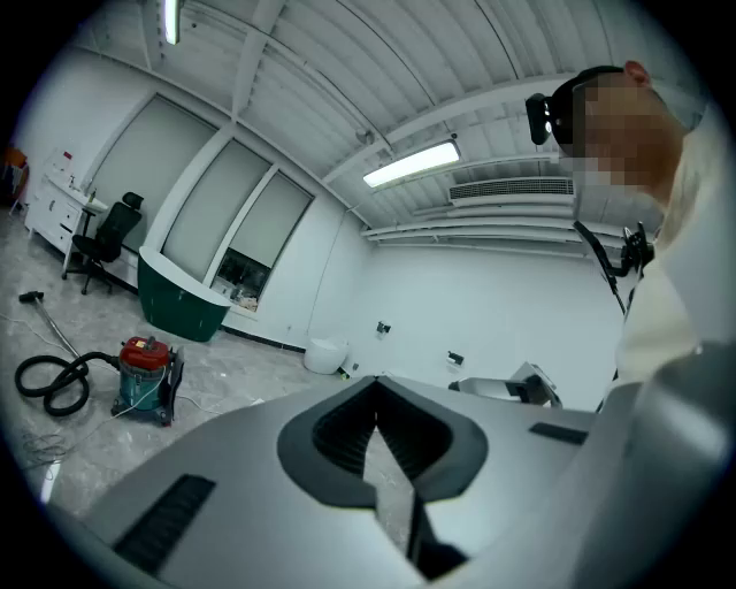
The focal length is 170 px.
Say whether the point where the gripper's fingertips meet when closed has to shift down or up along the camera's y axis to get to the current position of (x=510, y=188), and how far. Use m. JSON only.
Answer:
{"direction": "up", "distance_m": 1.099}

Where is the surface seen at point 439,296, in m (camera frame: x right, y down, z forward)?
(0.909, 0.025, 2.263)

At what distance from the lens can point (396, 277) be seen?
2.889 m

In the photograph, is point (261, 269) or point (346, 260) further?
point (346, 260)

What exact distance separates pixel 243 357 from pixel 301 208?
7.998 ft

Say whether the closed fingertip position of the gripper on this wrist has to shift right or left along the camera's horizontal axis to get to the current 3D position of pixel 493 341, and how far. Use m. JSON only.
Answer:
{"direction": "right", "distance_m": 1.301}

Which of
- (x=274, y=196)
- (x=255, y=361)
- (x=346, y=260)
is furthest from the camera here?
(x=346, y=260)

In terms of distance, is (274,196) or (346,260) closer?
(274,196)

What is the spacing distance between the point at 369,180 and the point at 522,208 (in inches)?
68.30

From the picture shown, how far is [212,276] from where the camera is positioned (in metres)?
1.903

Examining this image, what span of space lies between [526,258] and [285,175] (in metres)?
3.660

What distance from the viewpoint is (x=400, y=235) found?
2788mm

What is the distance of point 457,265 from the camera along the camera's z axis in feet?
7.490

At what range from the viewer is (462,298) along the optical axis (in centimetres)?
204.4

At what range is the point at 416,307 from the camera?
2.414m

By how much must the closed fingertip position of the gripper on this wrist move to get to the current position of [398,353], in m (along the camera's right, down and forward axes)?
(0.346, 0.758, 2.183)

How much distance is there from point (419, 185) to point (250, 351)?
3.146 m

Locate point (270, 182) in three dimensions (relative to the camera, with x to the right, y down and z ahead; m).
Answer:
(-1.599, -1.767, 2.235)

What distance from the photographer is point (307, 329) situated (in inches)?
116.29

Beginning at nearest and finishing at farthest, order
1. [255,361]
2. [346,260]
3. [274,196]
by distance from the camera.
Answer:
1. [255,361]
2. [274,196]
3. [346,260]

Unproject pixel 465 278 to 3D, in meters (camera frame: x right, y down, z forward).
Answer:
(1.215, -0.203, 2.126)

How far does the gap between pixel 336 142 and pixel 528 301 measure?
2.995 m

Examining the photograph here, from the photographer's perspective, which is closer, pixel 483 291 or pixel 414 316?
pixel 483 291

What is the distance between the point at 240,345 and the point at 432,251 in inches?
123.57

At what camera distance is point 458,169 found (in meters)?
1.567

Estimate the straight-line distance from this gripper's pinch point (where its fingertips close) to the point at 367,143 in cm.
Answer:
185.4

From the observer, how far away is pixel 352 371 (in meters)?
2.634
